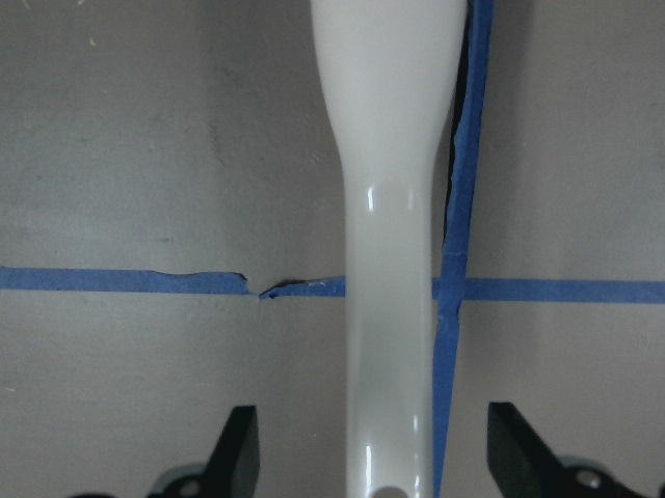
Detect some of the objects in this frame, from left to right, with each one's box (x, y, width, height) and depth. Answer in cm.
blue tape: [0, 267, 250, 28]; 20.2 cm
blue tape: [260, 277, 180, 22]; 19.9 cm
white plastic spoon: [312, 0, 155, 498]; 11.7 cm
blue tape: [433, 0, 61, 497]; 19.7 cm
blue tape: [464, 278, 201, 26]; 19.6 cm

